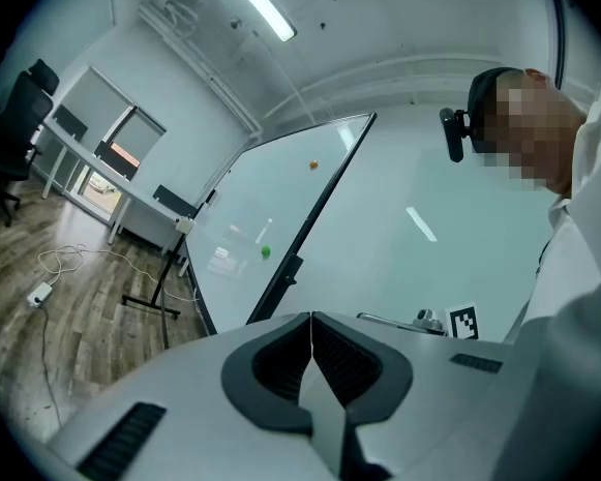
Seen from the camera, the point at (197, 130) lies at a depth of 2.07 metres.
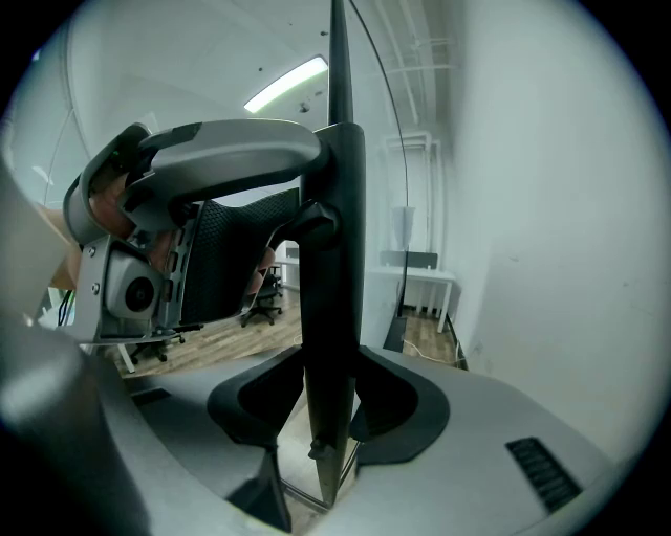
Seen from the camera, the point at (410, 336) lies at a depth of 1.76 metres.
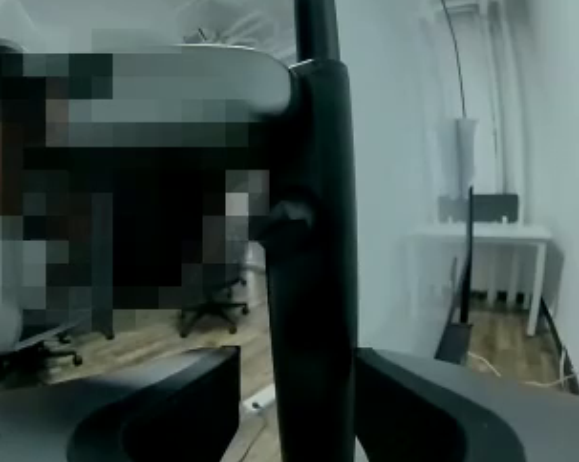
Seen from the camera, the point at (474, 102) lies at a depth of 2.19 metres.
